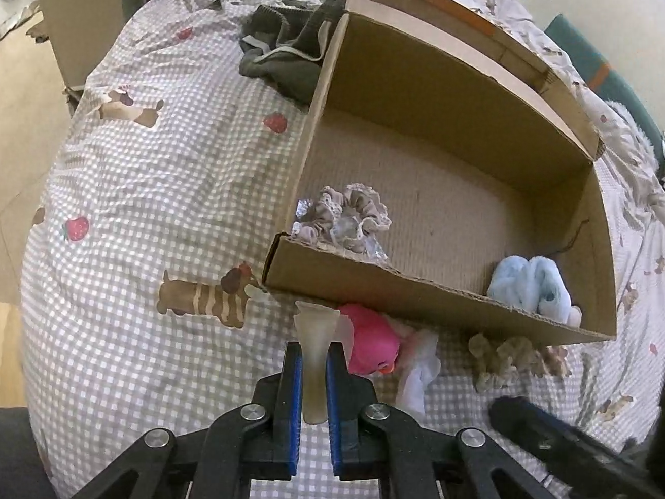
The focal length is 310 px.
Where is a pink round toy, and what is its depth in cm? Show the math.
Pixel: (377, 343)
Endpoints: (366, 308), (376, 371)
Size in the image = sqrt((376 - 366)**2 + (371 - 308)**2) = 64 px
Actual size ~ 4.0 cm
Distance from the camera = focal length * actual size / size in the image = 310 * 4.0 / 64 = 19.4 cm
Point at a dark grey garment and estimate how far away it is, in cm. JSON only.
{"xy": [292, 45], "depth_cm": 27.7}
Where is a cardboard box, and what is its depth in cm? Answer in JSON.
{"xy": [478, 173], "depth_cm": 29.1}
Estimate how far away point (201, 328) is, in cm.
18.4
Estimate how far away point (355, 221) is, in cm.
20.5
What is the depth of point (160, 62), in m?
0.259
